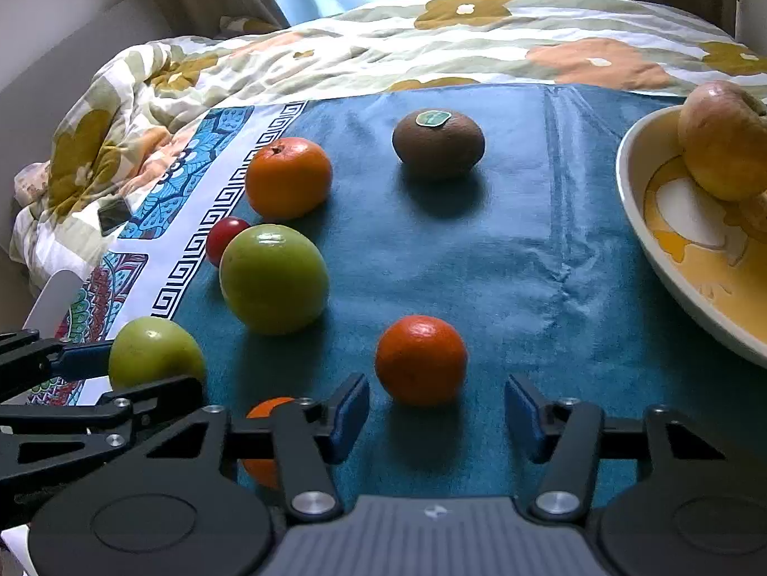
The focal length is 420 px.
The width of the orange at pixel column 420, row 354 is 32 millimetres.
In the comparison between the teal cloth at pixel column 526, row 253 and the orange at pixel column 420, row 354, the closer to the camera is the orange.
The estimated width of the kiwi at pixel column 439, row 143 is 57 millimetres.
